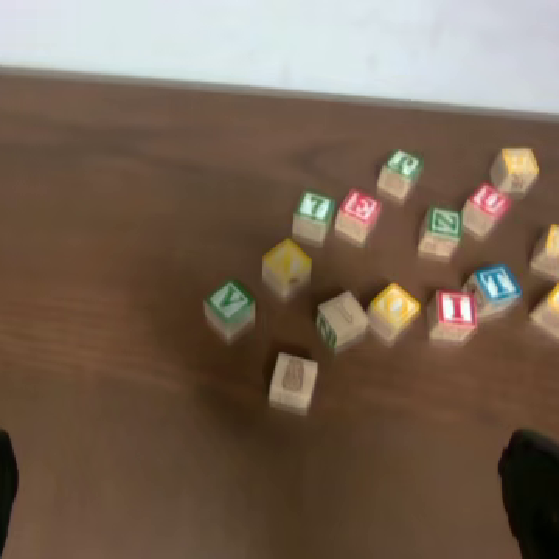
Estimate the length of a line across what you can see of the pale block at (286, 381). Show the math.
Real size ≈ 3.0 cm
Edges: (271, 378), (312, 388)
Size in the image = √((312 − 271)² + (388 − 378)²) = 42 px
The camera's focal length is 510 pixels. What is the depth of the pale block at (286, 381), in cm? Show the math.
Distance = focal length × real size ÷ size in the image = 510 × 3.0 ÷ 42 = 36.4 cm
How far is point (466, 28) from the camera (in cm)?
48.4
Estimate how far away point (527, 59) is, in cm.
50.3
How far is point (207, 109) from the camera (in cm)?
55.0
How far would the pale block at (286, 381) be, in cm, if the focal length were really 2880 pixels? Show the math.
Distance = focal length × real size ÷ size in the image = 2880 × 3.0 ÷ 42 = 205.7 cm
